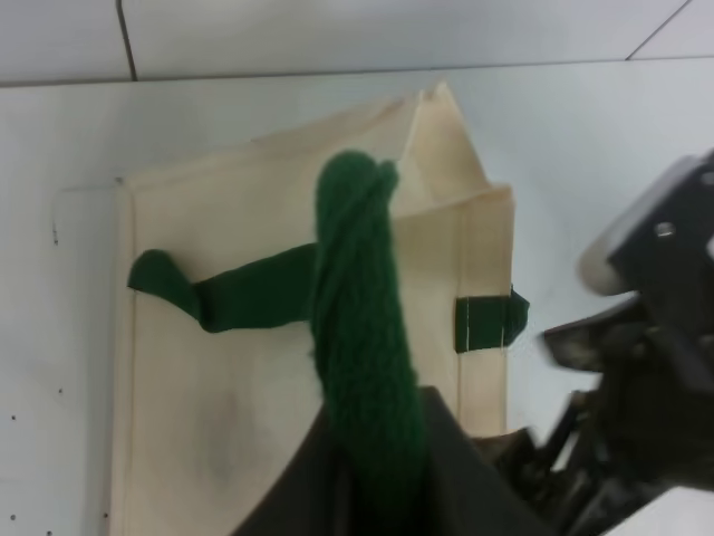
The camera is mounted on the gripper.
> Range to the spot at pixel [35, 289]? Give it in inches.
17.3 inches or so.
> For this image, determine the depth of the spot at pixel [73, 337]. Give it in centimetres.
About 43.8 centimetres.
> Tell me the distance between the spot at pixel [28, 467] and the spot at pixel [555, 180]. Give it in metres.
roughly 0.413 metres
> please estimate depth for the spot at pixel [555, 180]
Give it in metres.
0.520 metres, roughly.
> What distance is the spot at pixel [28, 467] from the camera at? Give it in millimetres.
Maybe 421 millimetres.
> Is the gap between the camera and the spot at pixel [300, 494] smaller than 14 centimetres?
yes
